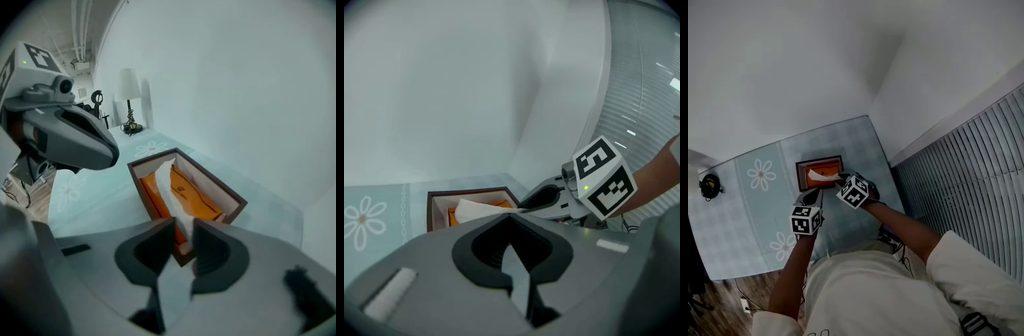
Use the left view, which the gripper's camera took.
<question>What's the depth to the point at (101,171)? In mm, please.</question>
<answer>About 364 mm.</answer>
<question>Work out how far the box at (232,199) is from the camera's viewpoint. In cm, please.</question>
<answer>About 14.5 cm.</answer>
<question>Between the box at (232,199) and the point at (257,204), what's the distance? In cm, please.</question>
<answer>About 16.3 cm.</answer>
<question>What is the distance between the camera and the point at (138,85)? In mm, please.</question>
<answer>About 479 mm.</answer>
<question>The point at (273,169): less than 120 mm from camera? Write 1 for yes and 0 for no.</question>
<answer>0</answer>
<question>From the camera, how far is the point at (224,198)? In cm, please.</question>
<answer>About 15.7 cm.</answer>
